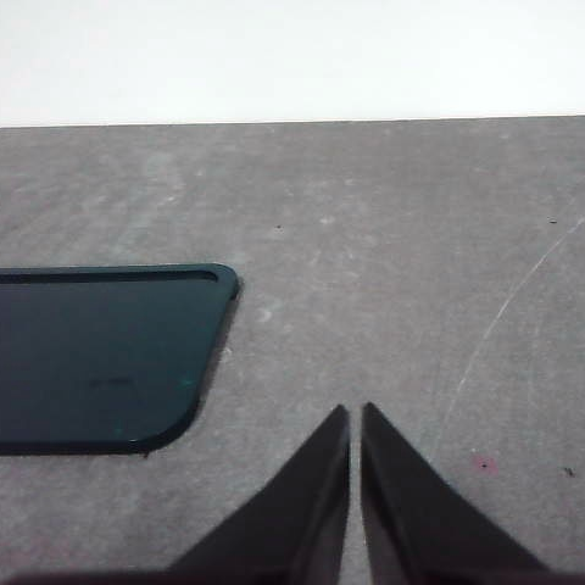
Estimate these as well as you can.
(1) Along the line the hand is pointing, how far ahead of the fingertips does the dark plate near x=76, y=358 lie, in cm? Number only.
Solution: 17.6
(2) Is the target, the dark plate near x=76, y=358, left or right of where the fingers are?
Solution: left
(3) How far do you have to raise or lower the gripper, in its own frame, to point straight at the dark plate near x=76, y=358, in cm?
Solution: down: 7.8
